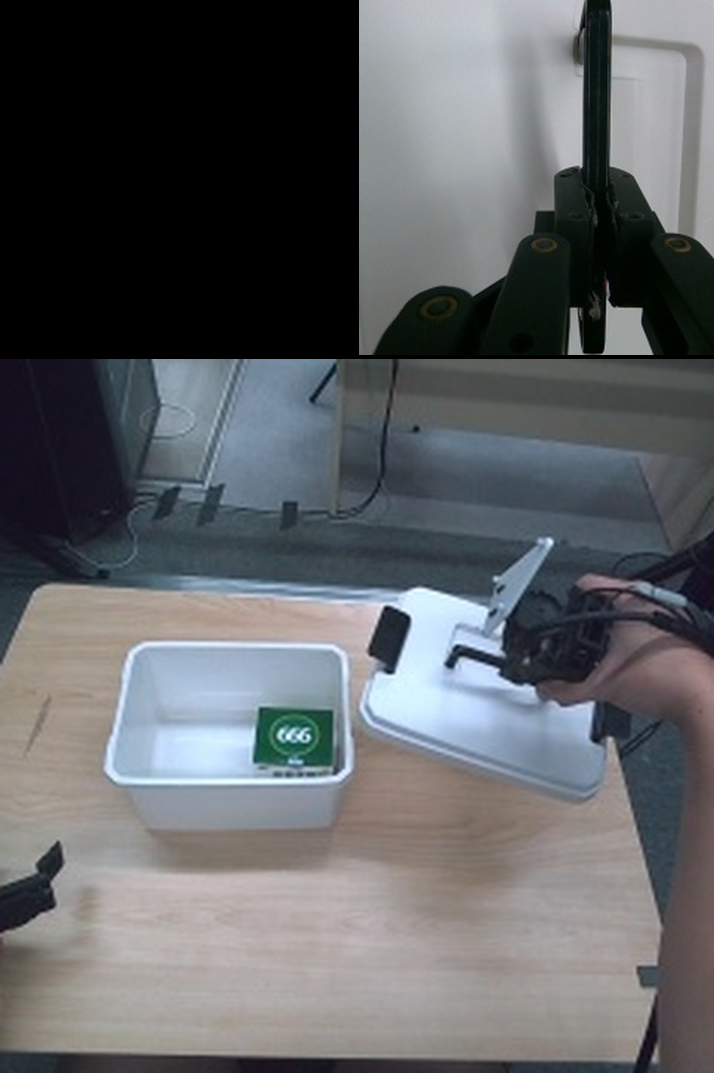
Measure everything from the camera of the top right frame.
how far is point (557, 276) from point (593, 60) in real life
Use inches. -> 2.3 inches
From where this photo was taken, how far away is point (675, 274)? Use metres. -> 0.060 metres
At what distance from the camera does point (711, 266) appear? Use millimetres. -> 61 millimetres
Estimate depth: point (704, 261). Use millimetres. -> 64 millimetres
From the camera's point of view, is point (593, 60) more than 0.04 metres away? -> yes
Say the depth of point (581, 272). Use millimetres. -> 78 millimetres
